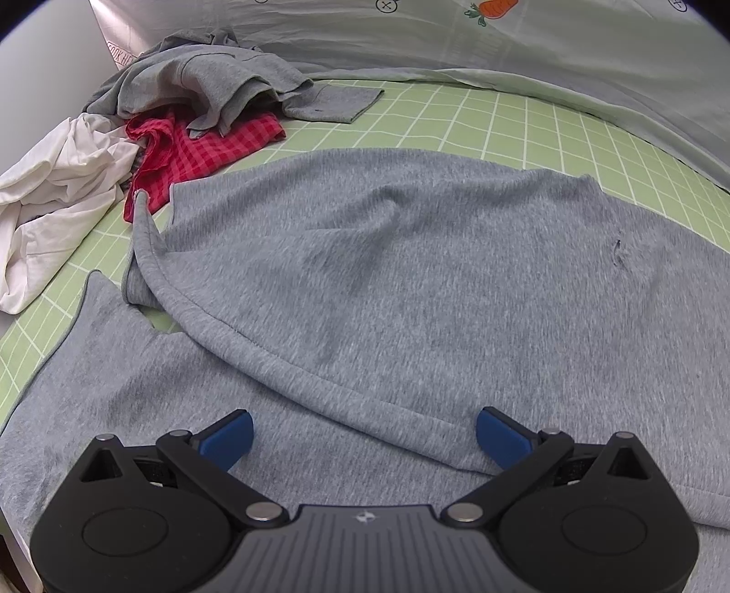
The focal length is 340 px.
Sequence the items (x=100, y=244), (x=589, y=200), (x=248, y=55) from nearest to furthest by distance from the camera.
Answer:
1. (x=589, y=200)
2. (x=100, y=244)
3. (x=248, y=55)

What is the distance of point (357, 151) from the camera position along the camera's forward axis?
0.25 meters

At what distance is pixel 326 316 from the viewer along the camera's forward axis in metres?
0.17

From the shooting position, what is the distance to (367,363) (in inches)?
6.53

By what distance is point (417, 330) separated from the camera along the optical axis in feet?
0.57

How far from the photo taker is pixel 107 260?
248mm

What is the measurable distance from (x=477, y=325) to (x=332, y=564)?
14.9 cm

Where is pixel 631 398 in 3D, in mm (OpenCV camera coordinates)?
(142, 34, 138)

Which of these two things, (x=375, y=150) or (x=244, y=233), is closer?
(x=244, y=233)

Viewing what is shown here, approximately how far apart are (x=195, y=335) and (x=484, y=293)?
15.9 cm

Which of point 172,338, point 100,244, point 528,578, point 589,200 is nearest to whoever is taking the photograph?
point 528,578

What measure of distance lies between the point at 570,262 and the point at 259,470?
8.47 inches

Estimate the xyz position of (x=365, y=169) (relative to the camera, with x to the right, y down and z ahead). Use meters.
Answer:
(0.001, -0.127, 0.243)

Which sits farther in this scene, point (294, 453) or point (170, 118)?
point (170, 118)

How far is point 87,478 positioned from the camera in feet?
0.21

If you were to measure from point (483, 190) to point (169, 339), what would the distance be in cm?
21.6

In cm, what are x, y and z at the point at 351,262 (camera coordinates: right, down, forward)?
(-0.7, -3.9, 18.6)

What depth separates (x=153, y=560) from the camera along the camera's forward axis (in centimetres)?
4.0

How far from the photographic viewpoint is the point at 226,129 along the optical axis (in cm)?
29.0

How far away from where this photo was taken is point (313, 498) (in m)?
0.14

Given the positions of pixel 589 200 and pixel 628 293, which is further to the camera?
pixel 589 200

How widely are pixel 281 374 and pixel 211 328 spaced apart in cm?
4.7

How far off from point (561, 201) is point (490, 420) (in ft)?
0.62
